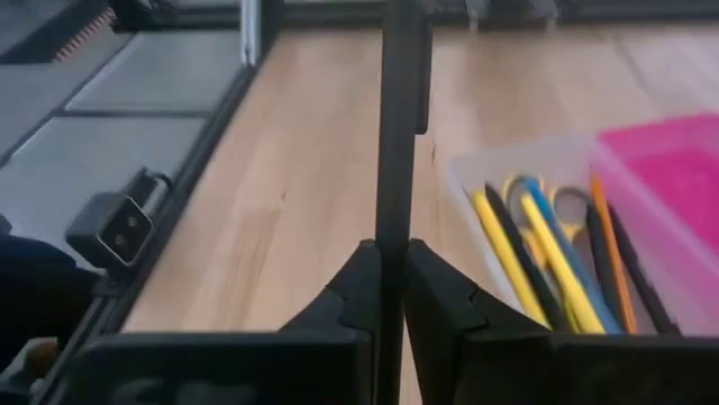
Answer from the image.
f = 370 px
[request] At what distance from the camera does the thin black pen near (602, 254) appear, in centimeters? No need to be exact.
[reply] 26
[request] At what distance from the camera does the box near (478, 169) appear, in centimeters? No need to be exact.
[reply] 32
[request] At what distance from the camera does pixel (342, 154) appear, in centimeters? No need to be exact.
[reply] 37
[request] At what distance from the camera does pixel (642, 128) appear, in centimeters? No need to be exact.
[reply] 33
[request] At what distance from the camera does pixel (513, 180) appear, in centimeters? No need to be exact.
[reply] 32
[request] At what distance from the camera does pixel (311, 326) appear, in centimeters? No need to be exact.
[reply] 6
